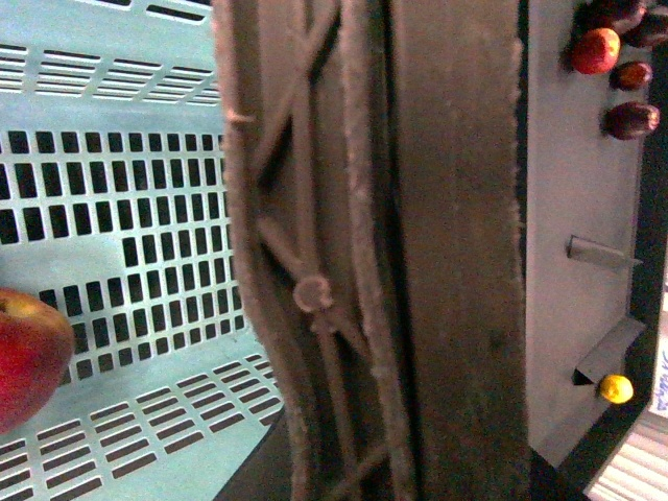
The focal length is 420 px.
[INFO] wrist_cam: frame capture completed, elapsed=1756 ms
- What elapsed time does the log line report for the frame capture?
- 1756 ms
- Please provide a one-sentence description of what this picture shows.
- A brownish-grey gripper part fills the centre of the view, with a pale slotted plastic basket holding a red and yellow fruit on the left and a grey surface with small dark red and yellow items on the right.
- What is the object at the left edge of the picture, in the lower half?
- It is a round red and yellow fruit that resembles an apple.
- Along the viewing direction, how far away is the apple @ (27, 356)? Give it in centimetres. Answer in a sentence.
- Measured from the camera, the apple @ (27, 356) is 23.5 cm away.
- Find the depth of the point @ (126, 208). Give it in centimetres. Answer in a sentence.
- The point @ (126, 208) is at a depth of 28.8 cm.
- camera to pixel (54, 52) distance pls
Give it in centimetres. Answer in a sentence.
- The depth at pixel (54, 52) is 17.8 cm.
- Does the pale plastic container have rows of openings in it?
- Yes, it does.
